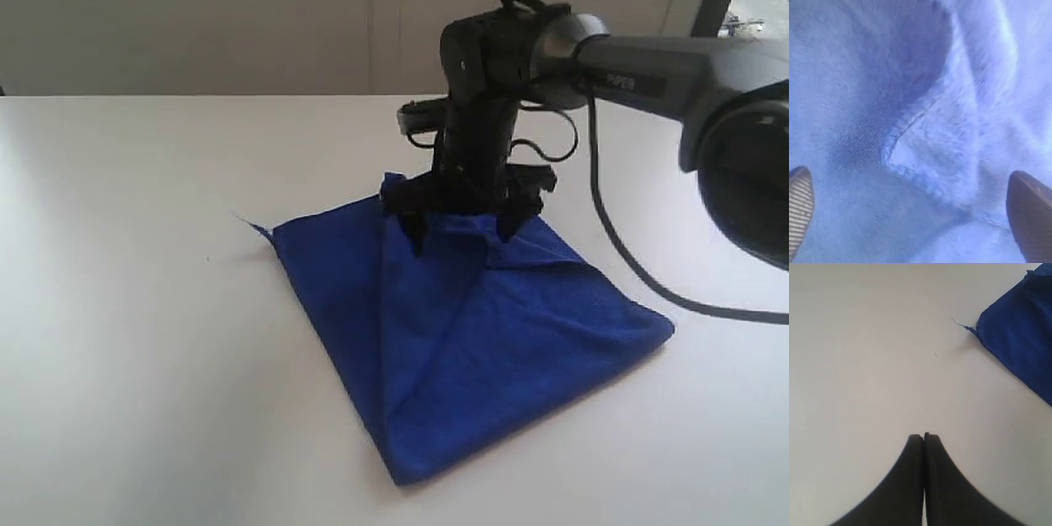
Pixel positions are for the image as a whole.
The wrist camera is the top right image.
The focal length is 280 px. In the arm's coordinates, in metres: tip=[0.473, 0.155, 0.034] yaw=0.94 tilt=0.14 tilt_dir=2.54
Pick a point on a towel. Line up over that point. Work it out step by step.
Towel: pixel (900, 105)
Going straight down, the gripper lands at: (908, 167)
Gap right in the picture ≈ -0.005 m
Gap up in the picture ≈ 0.032 m
Picture right, in the arm's axes = (cos(yaw), sin(yaw)) = (cos(0.94), sin(0.94)) = (0.590, 0.808)
Picture up, in the arm's axes = (-sin(yaw), cos(yaw)) = (-0.808, 0.590)
Move = gap right * picture right + gap up * picture up = -0.005 * (0.590, 0.808) + 0.032 * (-0.808, 0.590) = (-0.029, 0.015) m
New position = tip + move = (0.473, 0.155) + (-0.029, 0.015) = (0.444, 0.170) m
Distance to move = sqrt((-0.029)^2 + 0.015^2) = 0.033 m
Already lined up (within 0.02 m)? 0.033 >= 0.02, so no
